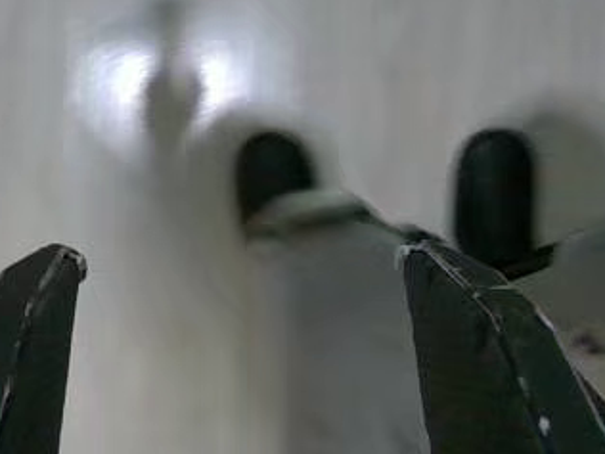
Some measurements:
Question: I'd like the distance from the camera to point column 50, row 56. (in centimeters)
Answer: Close to 61 cm.

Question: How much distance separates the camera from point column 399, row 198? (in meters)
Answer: Looks like 0.67 m.

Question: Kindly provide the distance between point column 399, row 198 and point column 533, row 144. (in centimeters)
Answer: It comes to 12 cm.

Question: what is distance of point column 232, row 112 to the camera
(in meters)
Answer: 0.64 m, roughly.

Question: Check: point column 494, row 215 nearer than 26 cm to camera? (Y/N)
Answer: N

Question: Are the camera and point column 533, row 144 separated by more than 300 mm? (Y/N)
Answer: Y

